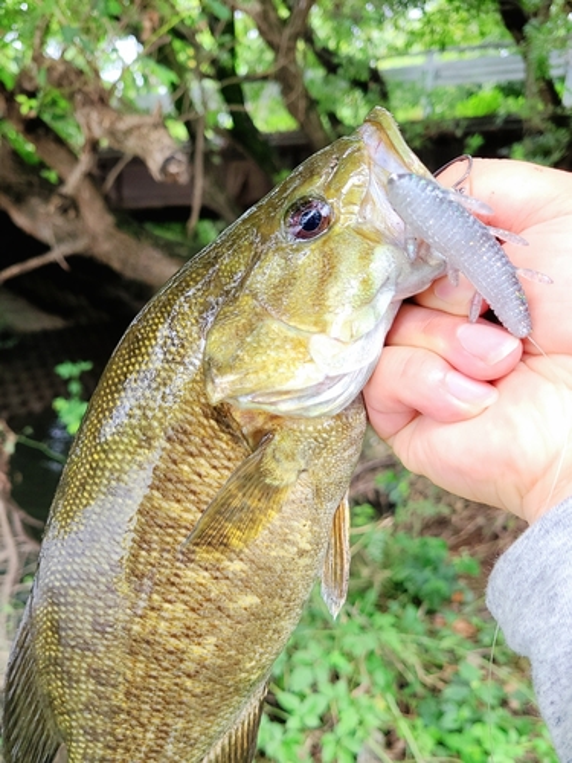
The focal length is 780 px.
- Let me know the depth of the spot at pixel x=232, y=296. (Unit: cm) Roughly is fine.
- about 30cm
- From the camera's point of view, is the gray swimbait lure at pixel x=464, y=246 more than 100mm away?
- yes
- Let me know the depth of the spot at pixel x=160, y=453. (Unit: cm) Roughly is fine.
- about 30cm
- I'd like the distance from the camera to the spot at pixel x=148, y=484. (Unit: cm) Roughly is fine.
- about 30cm
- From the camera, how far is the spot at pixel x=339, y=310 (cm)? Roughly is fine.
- about 27cm
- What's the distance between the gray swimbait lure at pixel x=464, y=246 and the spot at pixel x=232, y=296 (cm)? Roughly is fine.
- about 9cm
